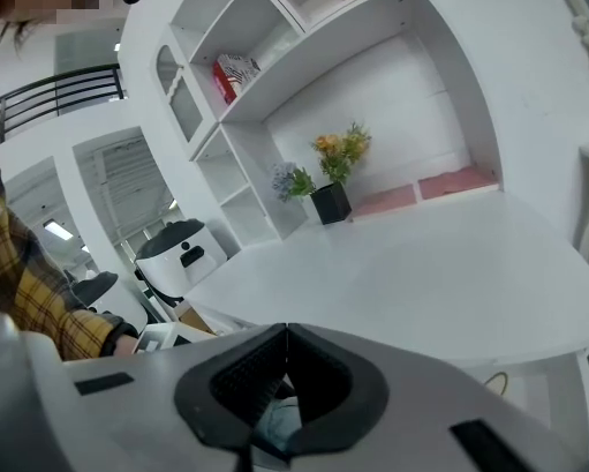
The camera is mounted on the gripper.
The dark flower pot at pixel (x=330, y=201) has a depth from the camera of 53.9 cm.
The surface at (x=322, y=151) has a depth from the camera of 45.6 cm.
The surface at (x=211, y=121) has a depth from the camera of 51.5 cm.
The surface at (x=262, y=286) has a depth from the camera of 39.9 cm.
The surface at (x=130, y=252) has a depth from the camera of 369.4 cm.
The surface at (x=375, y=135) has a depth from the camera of 51.1 cm.
